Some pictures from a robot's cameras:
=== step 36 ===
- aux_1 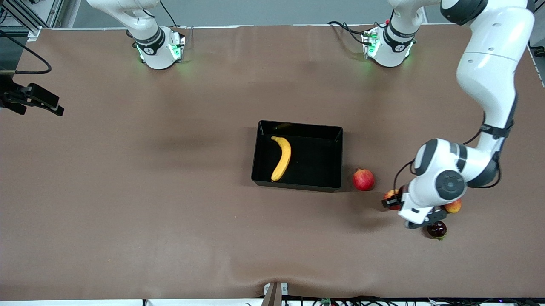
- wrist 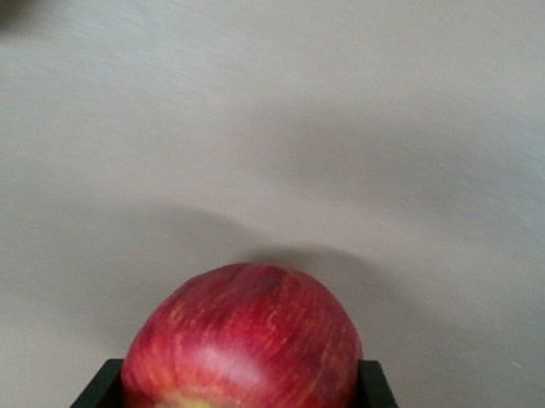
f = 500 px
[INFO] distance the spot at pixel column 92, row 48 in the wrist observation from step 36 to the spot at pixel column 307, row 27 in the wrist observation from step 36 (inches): 3.2
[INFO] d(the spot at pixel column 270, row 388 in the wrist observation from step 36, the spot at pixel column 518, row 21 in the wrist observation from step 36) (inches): 5.9
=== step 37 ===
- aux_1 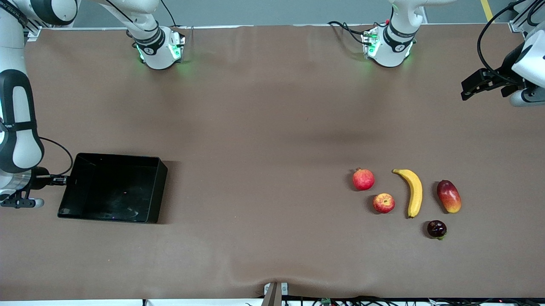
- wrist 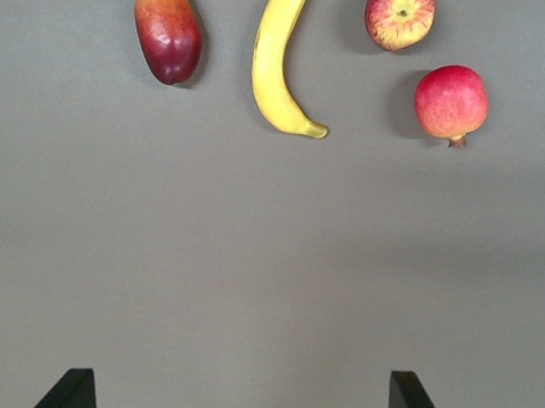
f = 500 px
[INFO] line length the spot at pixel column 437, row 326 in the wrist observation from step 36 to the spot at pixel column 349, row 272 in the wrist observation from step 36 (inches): 1.6
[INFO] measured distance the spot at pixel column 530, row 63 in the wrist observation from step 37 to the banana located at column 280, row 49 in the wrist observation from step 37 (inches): 11.2
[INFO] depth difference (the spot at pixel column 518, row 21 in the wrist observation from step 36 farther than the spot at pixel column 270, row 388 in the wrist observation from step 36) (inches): 2.2
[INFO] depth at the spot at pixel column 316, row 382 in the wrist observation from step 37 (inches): 26.1
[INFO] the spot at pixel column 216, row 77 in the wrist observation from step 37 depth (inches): 23.3
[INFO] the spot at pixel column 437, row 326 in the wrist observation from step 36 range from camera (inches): 7.9
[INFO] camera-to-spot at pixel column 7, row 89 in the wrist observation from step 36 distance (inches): 7.7
